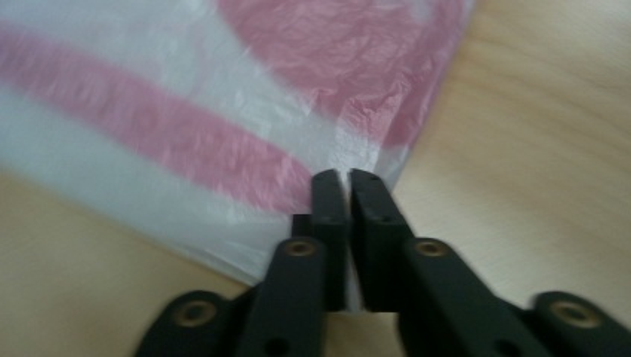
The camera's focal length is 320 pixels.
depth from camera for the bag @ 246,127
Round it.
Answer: 12 centimetres.
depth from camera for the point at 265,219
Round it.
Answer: 11 centimetres.
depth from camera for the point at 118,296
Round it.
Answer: 12 centimetres.
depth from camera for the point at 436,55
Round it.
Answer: 13 centimetres.
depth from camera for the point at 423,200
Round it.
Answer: 12 centimetres.
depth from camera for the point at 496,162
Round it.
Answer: 13 centimetres.
